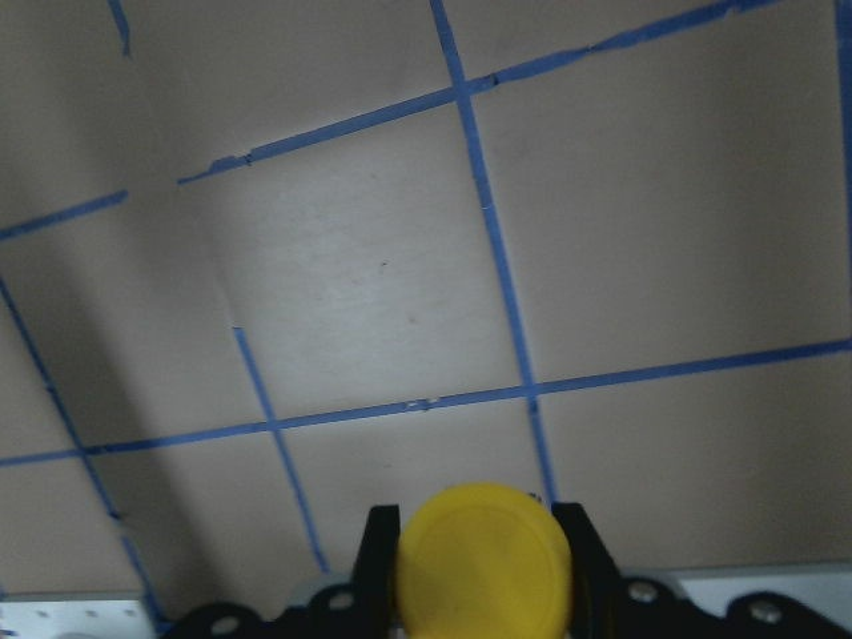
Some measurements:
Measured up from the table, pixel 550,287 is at 0 mm.
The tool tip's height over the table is 334 mm.
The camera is 459 mm above the table.
